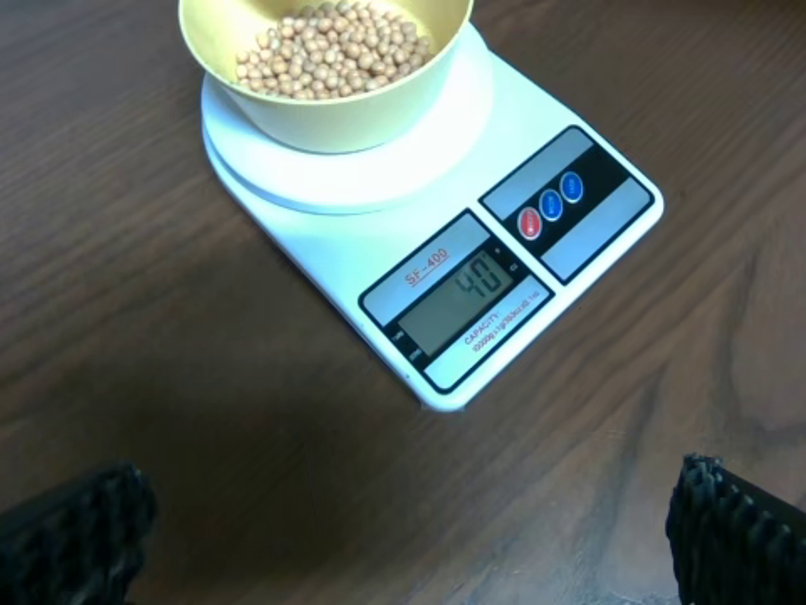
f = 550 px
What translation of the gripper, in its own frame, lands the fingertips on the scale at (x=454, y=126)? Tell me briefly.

1.8cm to the right, 3.5cm up and 18.7cm forward to get there.

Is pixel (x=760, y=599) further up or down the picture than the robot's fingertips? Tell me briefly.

Pixel (x=760, y=599) is further down in the picture.

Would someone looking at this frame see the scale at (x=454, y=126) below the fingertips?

No.

